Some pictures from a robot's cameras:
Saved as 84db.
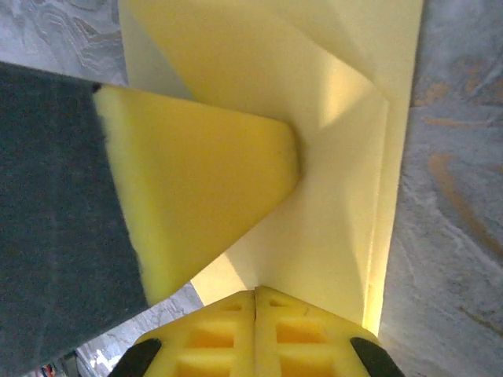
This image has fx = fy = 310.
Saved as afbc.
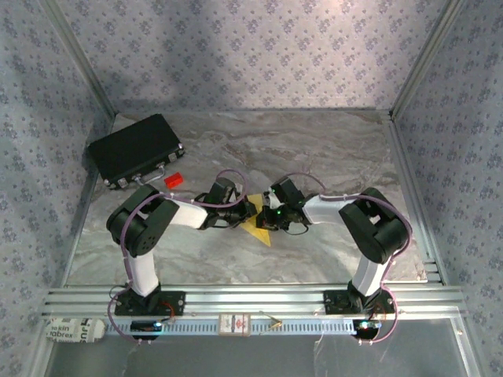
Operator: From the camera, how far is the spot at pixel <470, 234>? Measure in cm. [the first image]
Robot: about 5.4 cm
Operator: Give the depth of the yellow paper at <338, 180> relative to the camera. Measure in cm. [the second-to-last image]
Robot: about 6.7 cm
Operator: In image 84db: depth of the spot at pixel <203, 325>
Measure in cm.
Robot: about 7.1 cm
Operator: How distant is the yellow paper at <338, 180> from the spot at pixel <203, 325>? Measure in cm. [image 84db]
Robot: about 4.5 cm
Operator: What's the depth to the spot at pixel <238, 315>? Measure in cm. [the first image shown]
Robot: about 7.4 cm
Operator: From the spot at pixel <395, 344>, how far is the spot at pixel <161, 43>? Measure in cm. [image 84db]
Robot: about 10.5 cm
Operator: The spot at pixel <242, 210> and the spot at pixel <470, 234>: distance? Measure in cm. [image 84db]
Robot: about 4.1 cm
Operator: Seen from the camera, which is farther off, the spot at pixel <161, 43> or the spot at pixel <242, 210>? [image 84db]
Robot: the spot at pixel <161, 43>
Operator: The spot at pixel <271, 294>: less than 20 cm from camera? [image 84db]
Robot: yes
